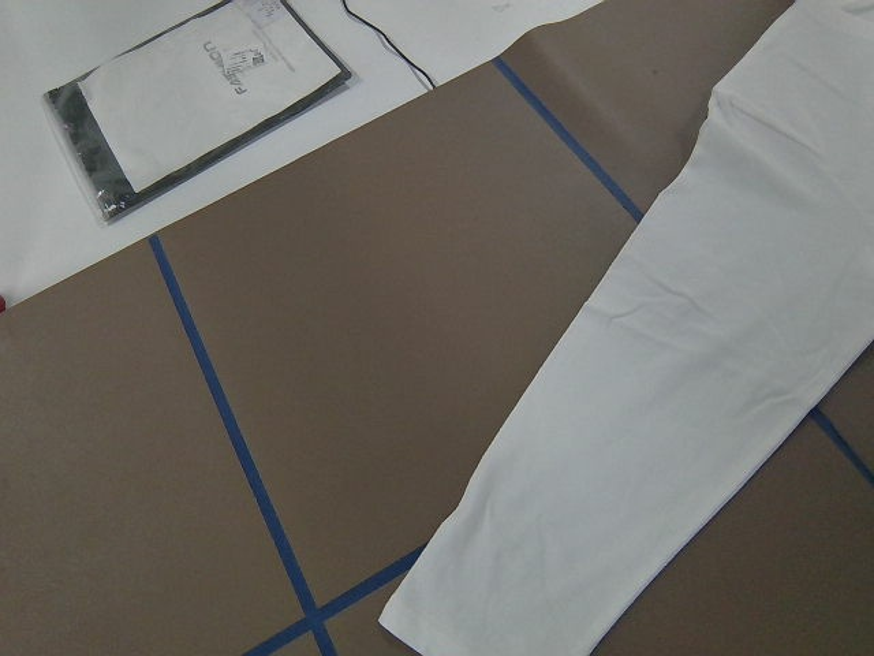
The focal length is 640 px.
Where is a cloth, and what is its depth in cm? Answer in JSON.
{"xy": [729, 313], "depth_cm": 52.4}
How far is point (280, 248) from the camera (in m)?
0.60
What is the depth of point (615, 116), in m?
0.62
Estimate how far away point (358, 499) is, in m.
0.49
